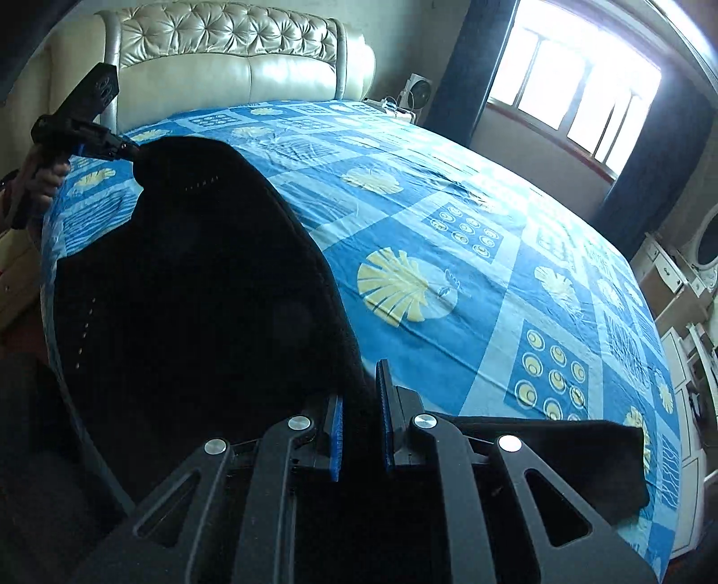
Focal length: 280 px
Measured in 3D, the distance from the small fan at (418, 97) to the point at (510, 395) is 111.6 in.
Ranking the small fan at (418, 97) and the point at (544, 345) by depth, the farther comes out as the small fan at (418, 97).
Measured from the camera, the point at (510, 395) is 9.5 in away.
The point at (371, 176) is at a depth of 20.6 in.
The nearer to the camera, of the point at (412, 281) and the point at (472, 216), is the point at (412, 281).
